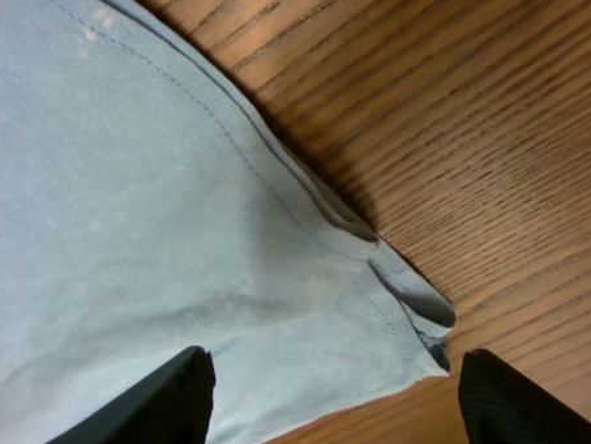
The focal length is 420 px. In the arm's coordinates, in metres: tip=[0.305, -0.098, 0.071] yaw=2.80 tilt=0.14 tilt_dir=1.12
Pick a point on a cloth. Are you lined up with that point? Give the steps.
Cloth: at (137, 237)
Spot straight below the gripper: (339, 194)
Offset right in the image ≈ -0.085 m
Offset up in the image ≈ -0.022 m
Image right, in the arm's axes = (cos(yaw), sin(yaw)) = (cos(2.80), sin(2.80)) = (-0.942, 0.335)
Image up, in the arm's axes = (-sin(yaw), cos(yaw)) = (-0.335, -0.942)
Move = offset right · image right + offset up · image up = -0.085 · (-0.942, 0.335) + (-0.022) · (-0.335, -0.942) = (0.087, -0.008) m
New position = tip + move = (0.305, -0.098) + (0.087, -0.008) = (0.392, -0.106) m
Length of the move = √(0.087² + (-0.008)²) = 0.087 m
Lined up (within 0.02 m)? 0.087 ≥ 0.02, so no
